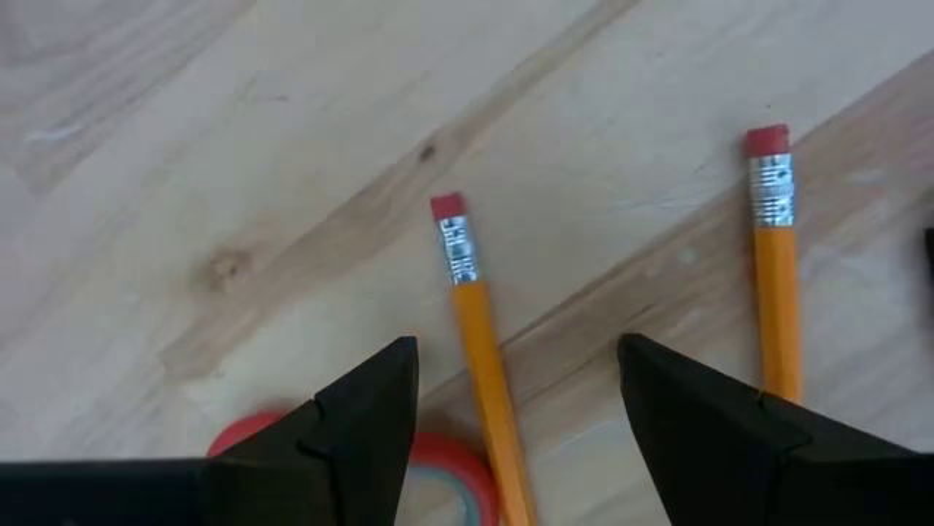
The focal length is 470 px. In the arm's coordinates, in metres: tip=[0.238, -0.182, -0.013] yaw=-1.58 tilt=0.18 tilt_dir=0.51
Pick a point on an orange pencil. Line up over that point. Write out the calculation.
Orange pencil: at (479, 351)
Where the gripper would land: (514, 347)
Error right in the image: about -0.008 m
Error up in the image: about 0.001 m
Image right, in the arm's axes = (cos(yaw), sin(yaw)) = (cos(-1.58), sin(-1.58)) = (-0.009, -1.000)
Image up, in the arm's axes = (-sin(yaw), cos(yaw)) = (1.000, -0.009)
Move = error right * image right + error up * image up = -0.008 * (-0.009, -1.000) + 0.001 * (1.000, -0.009) = (0.001, 0.008) m
Goal = tip + move = (0.238, -0.182) + (0.001, 0.008) = (0.239, -0.174) m
Distance to move = sqrt(0.001^2 + 0.008^2) = 0.008 m
Lined up before the move (within 0.02 m)? 0.008 < 0.02, so yes
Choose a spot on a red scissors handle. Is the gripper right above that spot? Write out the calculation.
Red scissors handle: at (437, 456)
Where the gripper would land: (514, 347)
Error right in the image: about -0.018 m
Error up in the image: about -0.025 m
Image right, in the arm's axes = (cos(yaw), sin(yaw)) = (cos(-1.58), sin(-1.58)) = (-0.009, -1.000)
Image up, in the arm's axes = (-sin(yaw), cos(yaw)) = (1.000, -0.009)
Move = error right * image right + error up * image up = -0.018 * (-0.009, -1.000) + (-0.025) * (1.000, -0.009) = (-0.025, 0.018) m
Goal = tip + move = (0.238, -0.182) + (-0.025, 0.018) = (0.213, -0.164) m
Distance to move = sqrt((-0.025)^2 + 0.018^2) = 0.031 m
Lined up (within 0.02 m)? 0.031 >= 0.02, so no
